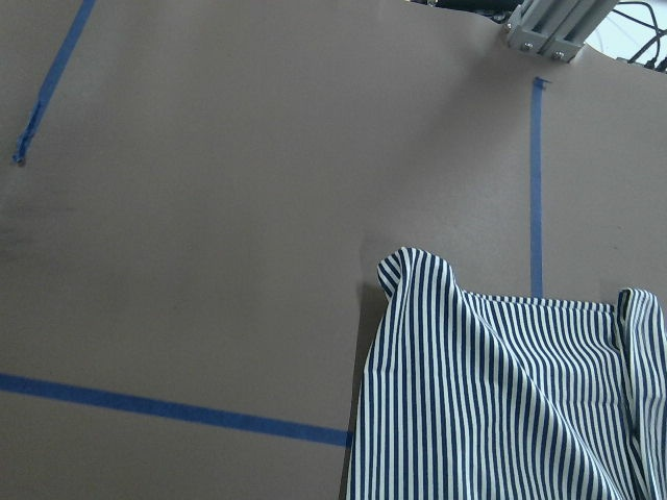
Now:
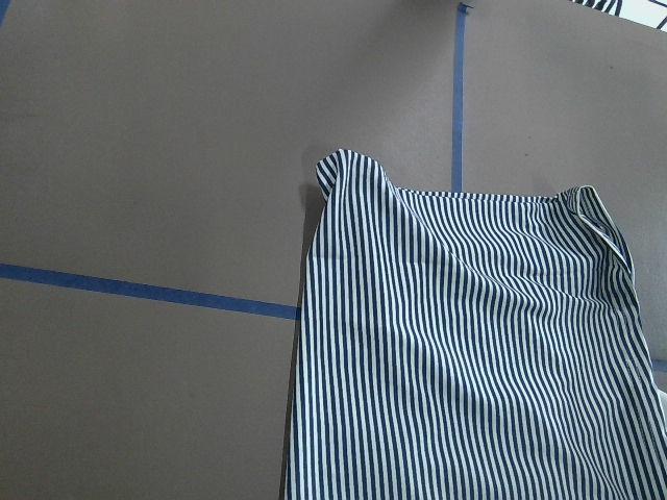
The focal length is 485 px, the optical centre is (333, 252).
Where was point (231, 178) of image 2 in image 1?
[282, 278]
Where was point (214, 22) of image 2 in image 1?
[270, 101]
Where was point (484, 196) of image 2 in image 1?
[564, 299]
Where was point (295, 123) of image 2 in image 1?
[353, 214]
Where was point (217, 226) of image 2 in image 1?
[263, 334]
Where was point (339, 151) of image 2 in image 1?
[402, 249]
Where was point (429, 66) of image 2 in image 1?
[502, 147]
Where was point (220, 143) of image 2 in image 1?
[271, 237]
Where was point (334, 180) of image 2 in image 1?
[396, 282]
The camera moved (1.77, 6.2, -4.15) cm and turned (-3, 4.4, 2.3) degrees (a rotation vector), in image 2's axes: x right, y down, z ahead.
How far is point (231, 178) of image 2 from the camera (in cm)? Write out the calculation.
Same point in image 1: (282, 278)
Lens distortion: small
With the camera's turn undone = (282, 278) rotated by (3, -4.4, -2.3) degrees = (245, 256)
Shift in y = 256 - 178 = 78 px
Pixels from centre = 256 - 252 = 4 px
Depth = (focal length * move down - pixels from centre * move ahead) / shift = (485 * 6.2 - 4 * (-4.15)) / 78 = (3007 - (-16.6)) / 78 = 3023.6 / 78 = 38.8 cm
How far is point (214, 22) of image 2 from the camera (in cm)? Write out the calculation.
Same point in image 1: (270, 101)
Lens distortion: small
With the camera's turn undone = (270, 101) rotated by (3, -4.4, -2.3) degrees = (223, 74)
Shift in y = 74 - 22 = 52 px
Pixels from centre = 74 - 252 = -178 px
Depth = (focal length * move down - pixels from centre * move ahead) / shift = (485 * 6.2 - (-178) * (-4.15)) / 52 = (3007 - 738.7) / 52 = 2268.3 / 52 = 43.6 cm
